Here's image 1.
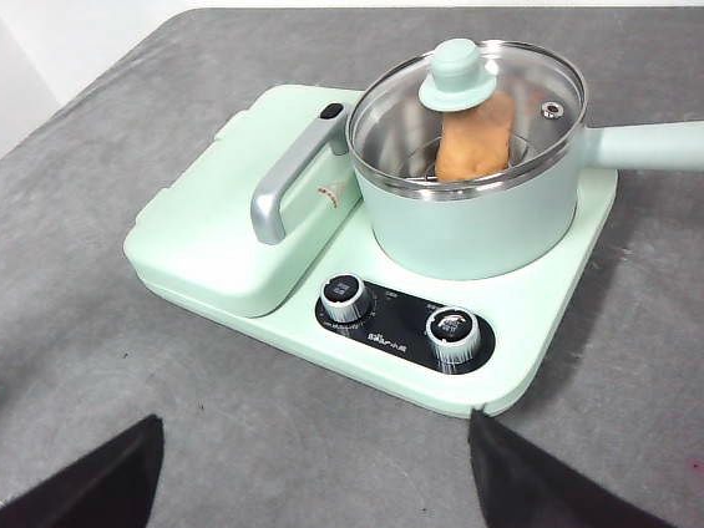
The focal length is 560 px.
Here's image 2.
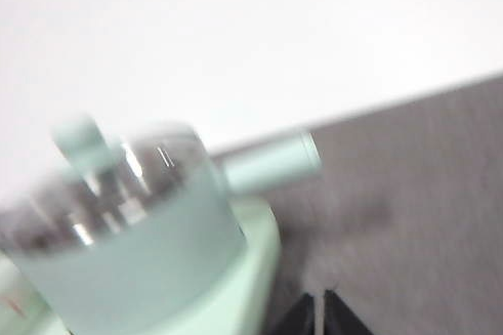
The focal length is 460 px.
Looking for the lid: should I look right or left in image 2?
left
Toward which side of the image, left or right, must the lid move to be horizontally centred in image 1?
left
